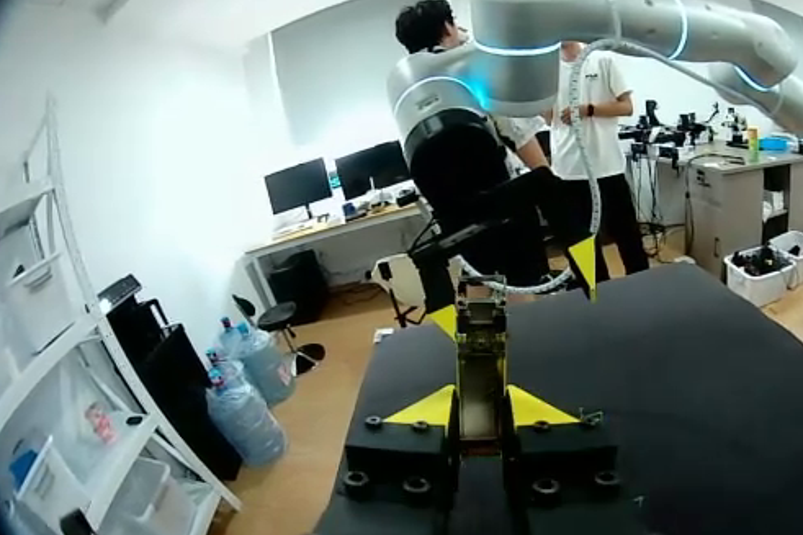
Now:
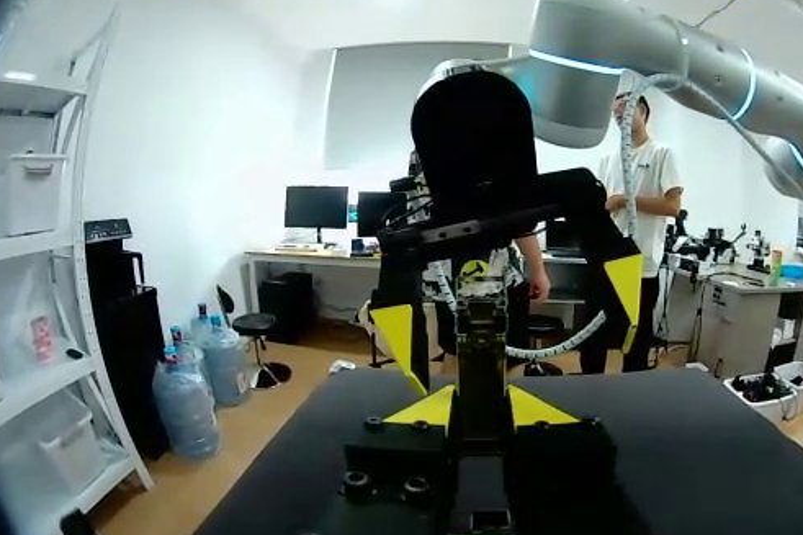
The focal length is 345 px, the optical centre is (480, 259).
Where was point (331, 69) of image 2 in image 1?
[271, 52]
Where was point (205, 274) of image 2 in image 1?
[217, 289]
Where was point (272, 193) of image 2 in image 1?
[252, 187]
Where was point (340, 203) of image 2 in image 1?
[320, 174]
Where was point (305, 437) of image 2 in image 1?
[378, 406]
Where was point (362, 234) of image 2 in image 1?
[350, 197]
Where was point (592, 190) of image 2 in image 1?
[553, 187]
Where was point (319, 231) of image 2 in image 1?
[308, 207]
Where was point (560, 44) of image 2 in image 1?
[502, 39]
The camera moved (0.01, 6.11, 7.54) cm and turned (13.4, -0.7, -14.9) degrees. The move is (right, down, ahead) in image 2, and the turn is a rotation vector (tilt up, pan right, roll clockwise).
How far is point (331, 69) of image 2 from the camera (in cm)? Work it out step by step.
In image 1: (271, 52)
Lens distortion: too large to triangulate
Depth ~ 269.7 cm
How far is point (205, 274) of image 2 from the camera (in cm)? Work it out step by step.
In image 1: (217, 289)
Lens distortion: too large to triangulate
Depth ~ 172.0 cm
